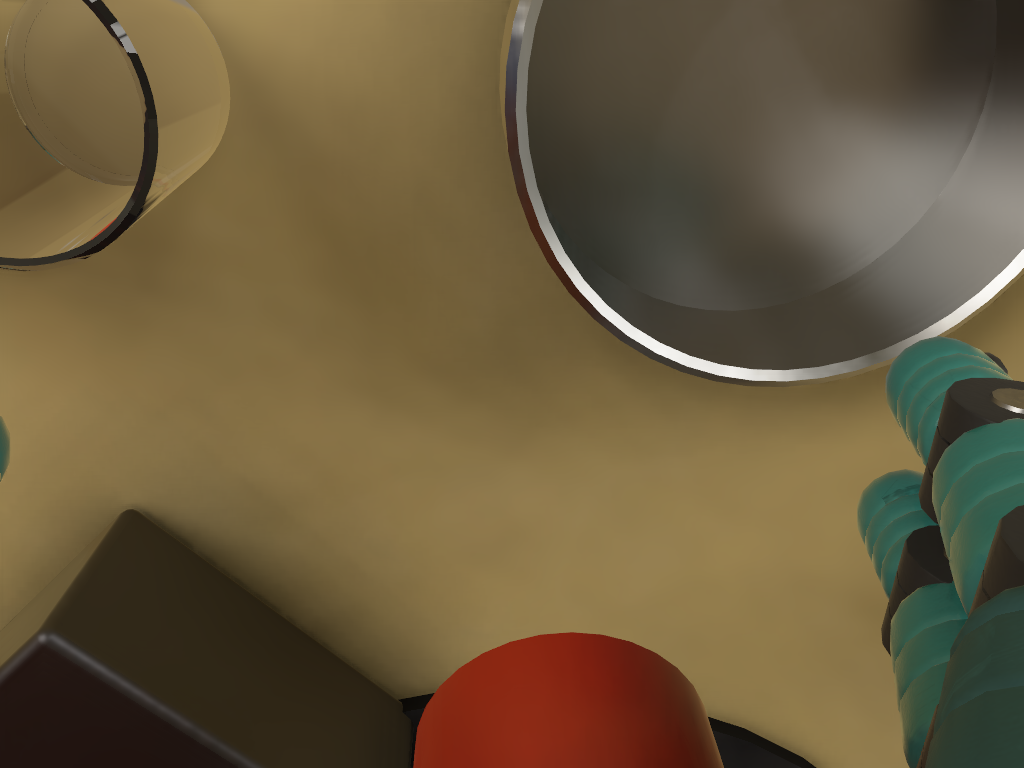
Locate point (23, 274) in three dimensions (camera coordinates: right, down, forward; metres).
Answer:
(-0.108, -0.024, 0.183)

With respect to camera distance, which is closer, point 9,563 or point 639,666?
point 639,666

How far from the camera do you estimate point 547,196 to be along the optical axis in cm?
17.6

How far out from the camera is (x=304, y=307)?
188mm

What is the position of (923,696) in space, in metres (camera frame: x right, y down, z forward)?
(0.046, 0.035, 0.093)

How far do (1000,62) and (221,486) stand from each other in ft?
0.65

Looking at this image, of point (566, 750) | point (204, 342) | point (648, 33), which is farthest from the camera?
point (204, 342)

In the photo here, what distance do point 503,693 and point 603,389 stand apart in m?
0.10

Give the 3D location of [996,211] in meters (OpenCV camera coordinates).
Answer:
(0.094, -0.033, 0.160)

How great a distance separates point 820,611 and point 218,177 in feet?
0.62

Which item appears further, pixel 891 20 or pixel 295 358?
pixel 295 358

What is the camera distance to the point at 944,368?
11.5cm

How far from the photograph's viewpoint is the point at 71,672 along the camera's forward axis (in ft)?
0.55

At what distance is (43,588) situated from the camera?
0.22 meters

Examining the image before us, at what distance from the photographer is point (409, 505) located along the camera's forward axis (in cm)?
21.1

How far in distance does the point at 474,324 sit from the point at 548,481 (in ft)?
0.15

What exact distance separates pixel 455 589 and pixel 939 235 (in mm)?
144

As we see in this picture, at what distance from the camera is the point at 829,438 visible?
207mm

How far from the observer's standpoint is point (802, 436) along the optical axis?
0.679ft

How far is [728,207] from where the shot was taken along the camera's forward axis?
0.18m

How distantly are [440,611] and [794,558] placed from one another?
9.6 cm

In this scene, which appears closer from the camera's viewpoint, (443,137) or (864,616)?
(443,137)

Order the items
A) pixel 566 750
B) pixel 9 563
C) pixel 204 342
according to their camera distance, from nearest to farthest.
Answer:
pixel 566 750 → pixel 204 342 → pixel 9 563
